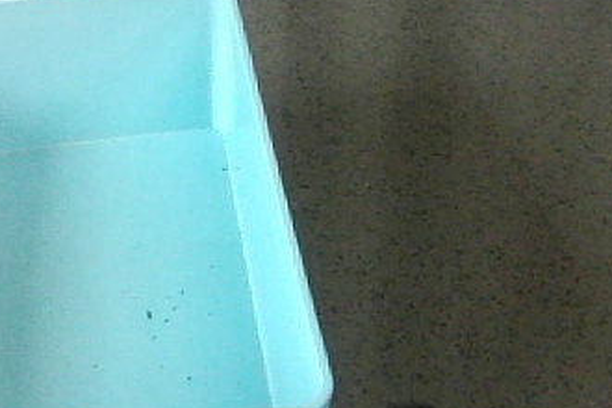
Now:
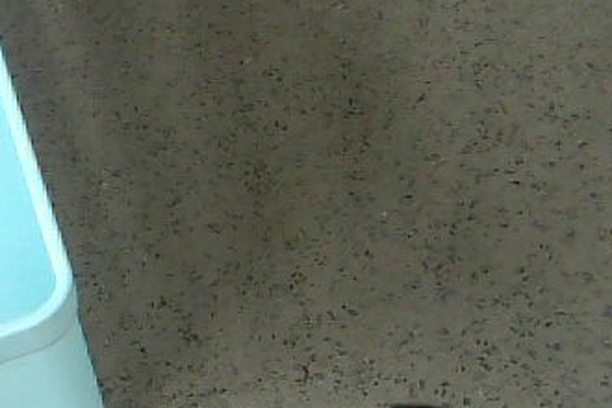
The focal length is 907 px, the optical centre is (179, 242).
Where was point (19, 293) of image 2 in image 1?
[234, 395]
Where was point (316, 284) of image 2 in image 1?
out of view
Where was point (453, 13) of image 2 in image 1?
out of view
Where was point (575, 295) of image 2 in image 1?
out of view
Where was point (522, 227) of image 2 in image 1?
out of view
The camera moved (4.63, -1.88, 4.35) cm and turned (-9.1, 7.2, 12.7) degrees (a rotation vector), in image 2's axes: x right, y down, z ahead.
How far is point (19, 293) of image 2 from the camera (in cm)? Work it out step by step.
In image 1: (234, 395)
Lens distortion: small
With the camera's turn undone = (234, 395) rotated by (9.1, -7.2, -12.7) degrees = (137, 247)
Parallax in x = 137 − 19 = 118 px
Pixels from centre = 137 − 179 = -42 px
Depth = (focal length × move right − pixels from centre × move ahead) ÷ parallax = (907 × 4.63 − (-42) × 4.35) ÷ 118 = (4199.41 − (-182.7)) ÷ 118 = 4382.11 ÷ 118 = 37.1 cm
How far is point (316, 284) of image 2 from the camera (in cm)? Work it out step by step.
In image 1: out of view, so can't triangulate
Estimated depth ≈ 35.9 cm
